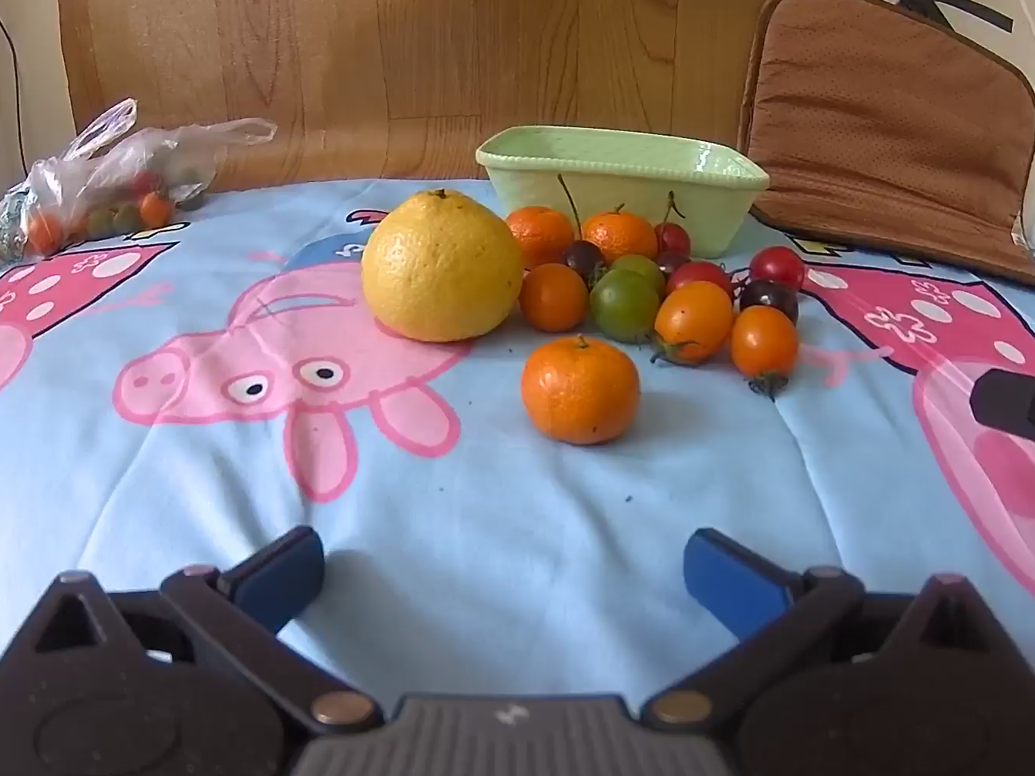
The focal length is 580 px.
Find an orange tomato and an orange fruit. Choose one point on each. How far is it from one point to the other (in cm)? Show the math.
Orange tomato: at (696, 316), depth ≈ 18.3 cm
Orange fruit: at (580, 385), depth ≈ 14.9 cm
Offset in the image plane ≈ 5.0 cm
Depth offset = 18.3 - 14.9 = 3.4 cm
Straight-line distance = √(offset in the image plane² + depth offset²) = √(5.0² + 3.4²) = 6.0 cm
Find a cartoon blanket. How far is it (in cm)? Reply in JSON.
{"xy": [131, 410], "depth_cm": 17.2}
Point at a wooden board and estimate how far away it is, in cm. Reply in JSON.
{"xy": [391, 17], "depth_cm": 36.0}
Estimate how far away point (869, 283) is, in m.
0.26
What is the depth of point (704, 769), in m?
0.05
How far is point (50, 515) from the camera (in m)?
0.13
